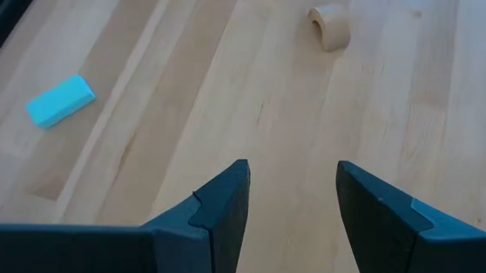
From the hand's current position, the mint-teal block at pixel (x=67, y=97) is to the left.
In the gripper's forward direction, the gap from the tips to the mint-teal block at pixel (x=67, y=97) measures 20 centimeters.
